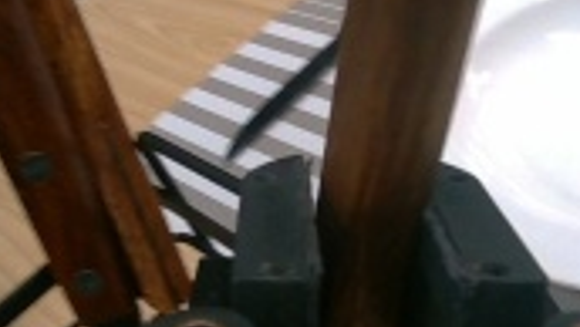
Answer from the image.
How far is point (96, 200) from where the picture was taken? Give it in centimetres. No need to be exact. The camera is 15 centimetres from point (96, 200).
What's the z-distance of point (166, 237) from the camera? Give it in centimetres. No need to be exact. I'd estimate 15 centimetres.
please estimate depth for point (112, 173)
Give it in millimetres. Roughly 147 millimetres from the viewpoint.
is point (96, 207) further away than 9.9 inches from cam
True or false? False.
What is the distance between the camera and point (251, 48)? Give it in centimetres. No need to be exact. It's roughly 44 centimetres from the lens.
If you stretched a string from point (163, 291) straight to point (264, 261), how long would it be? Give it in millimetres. Looks like 81 millimetres.
